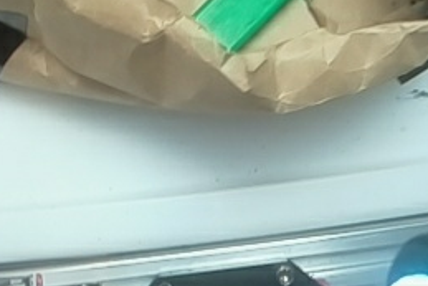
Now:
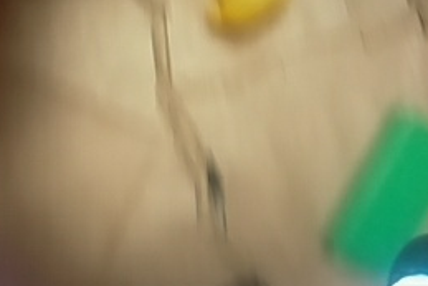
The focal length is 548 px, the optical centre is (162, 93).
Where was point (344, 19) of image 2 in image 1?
out of view
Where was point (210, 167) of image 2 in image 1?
out of view
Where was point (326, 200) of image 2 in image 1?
out of view
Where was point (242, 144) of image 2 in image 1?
out of view
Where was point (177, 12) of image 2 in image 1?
out of view
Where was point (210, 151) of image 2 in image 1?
out of view
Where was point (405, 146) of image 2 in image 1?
out of view
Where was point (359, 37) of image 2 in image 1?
out of view
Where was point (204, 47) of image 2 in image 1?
out of view
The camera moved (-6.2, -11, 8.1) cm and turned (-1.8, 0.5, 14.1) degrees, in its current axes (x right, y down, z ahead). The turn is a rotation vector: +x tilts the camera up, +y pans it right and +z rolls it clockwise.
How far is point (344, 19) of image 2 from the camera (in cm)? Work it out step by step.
In image 1: out of view, so can't triangulate
Depth ≈ 22.5 cm
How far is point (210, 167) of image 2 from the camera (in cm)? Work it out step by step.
In image 1: out of view, so can't triangulate
Depth ≈ 22.4 cm
